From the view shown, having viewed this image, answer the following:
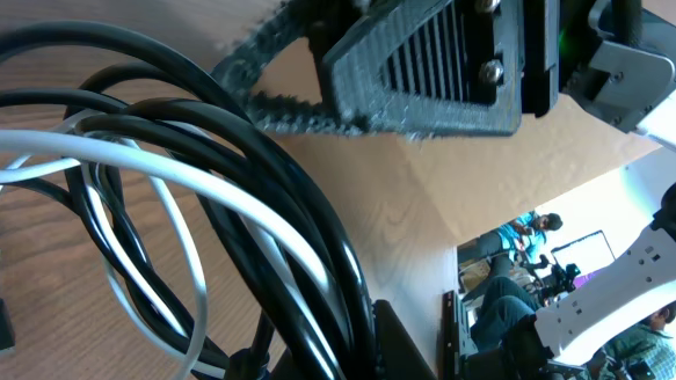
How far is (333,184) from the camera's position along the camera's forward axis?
0.542 m

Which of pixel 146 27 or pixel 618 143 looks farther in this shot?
pixel 618 143

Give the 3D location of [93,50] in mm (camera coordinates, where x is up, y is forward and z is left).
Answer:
(105, 287, 184)

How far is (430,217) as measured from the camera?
94.9cm

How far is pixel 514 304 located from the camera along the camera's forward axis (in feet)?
5.855

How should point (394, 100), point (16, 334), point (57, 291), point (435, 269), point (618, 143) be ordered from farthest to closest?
point (618, 143) > point (435, 269) > point (57, 291) > point (16, 334) > point (394, 100)

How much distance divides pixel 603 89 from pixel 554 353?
36.5cm

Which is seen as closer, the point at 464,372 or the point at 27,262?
the point at 27,262

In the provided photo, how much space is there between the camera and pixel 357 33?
8.5cm

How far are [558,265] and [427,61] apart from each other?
2.690 m

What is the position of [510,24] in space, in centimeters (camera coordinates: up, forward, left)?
(5.1, 11.3, -5.3)

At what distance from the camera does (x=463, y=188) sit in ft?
3.359

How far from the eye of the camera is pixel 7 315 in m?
0.171

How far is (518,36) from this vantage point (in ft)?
0.399

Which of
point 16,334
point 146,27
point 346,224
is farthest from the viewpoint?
point 346,224

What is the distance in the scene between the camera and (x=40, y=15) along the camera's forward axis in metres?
0.264

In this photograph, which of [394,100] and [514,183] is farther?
[514,183]

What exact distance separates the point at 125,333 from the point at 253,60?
176mm

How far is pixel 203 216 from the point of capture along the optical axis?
0.301m

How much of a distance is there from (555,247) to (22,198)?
342.5 centimetres

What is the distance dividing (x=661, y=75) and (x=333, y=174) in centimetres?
41.3

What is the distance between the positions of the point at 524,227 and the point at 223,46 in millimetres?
3225

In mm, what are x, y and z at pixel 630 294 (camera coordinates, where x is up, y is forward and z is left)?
(-108, 373, -301)
